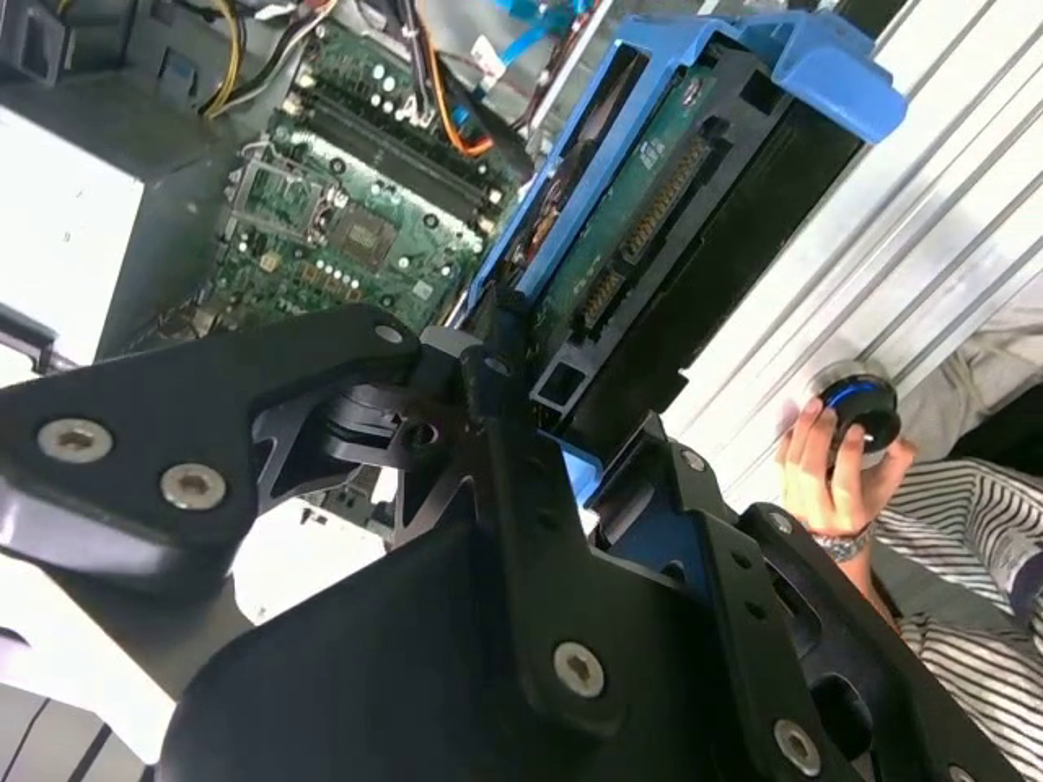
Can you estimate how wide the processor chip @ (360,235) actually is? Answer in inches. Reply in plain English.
Side to side, the width of the processor chip @ (360,235) is about 1.7 in.

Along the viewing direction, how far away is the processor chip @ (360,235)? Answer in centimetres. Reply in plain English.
The z-distance from the camera to the processor chip @ (360,235) is 48.0 cm.

